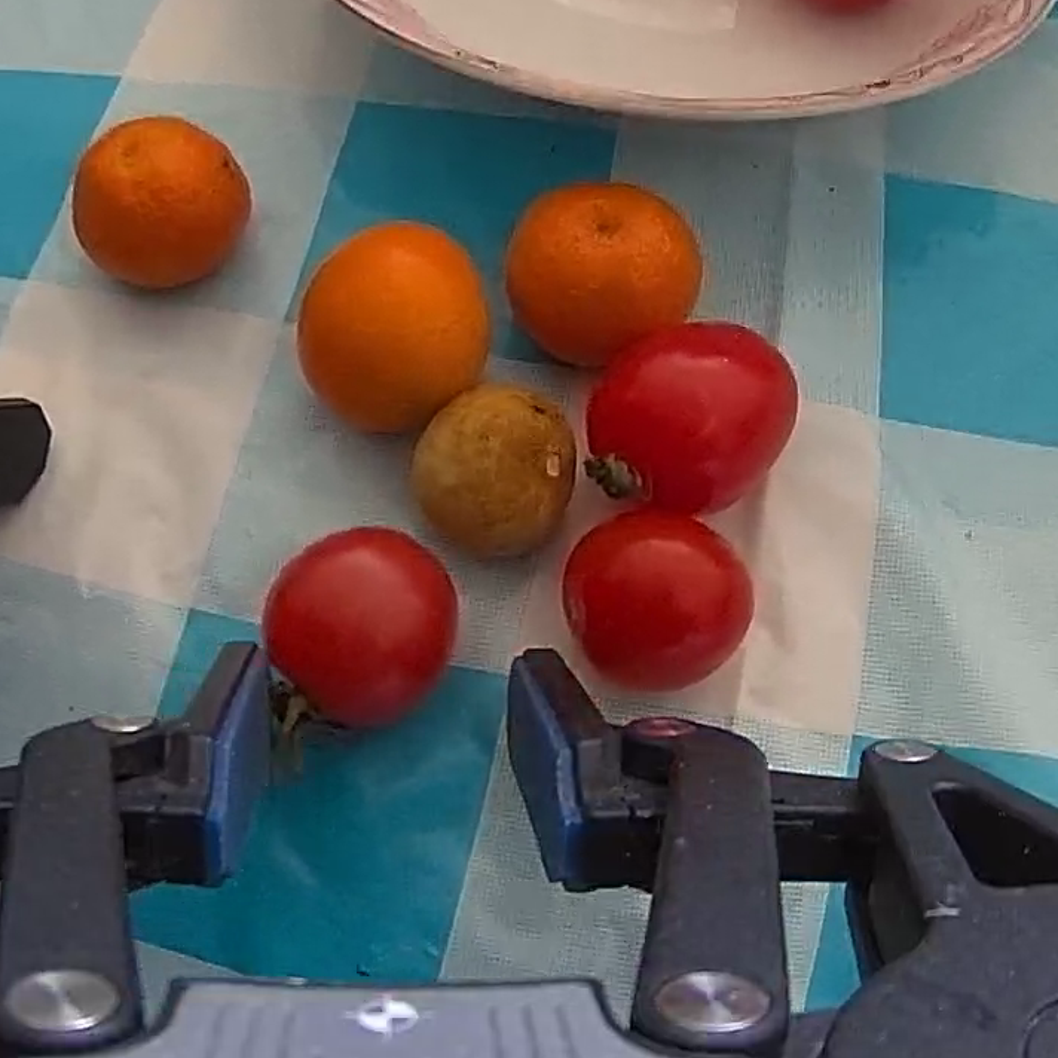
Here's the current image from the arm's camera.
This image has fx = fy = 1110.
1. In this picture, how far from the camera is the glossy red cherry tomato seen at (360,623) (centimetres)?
About 15.9 centimetres.
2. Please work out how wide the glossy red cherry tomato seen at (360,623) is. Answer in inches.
About 1.2 inches.
